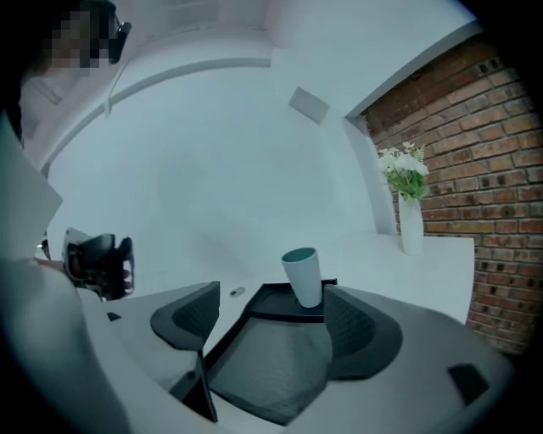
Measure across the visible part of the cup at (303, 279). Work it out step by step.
True size ≈ 6.3 cm
Edge pixels: (290, 285), (320, 274)
Size in pixels = sqrt((320 - 290)^2 + (285 - 274)^2) = 32 px
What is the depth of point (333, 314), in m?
0.067
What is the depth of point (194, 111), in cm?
47.5
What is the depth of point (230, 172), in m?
0.514
